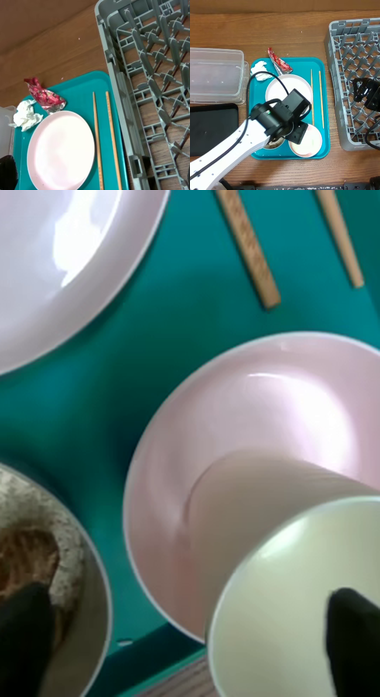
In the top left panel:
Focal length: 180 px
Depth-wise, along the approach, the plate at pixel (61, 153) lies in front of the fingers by 25.7 centimetres.
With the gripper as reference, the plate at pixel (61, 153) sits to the left.
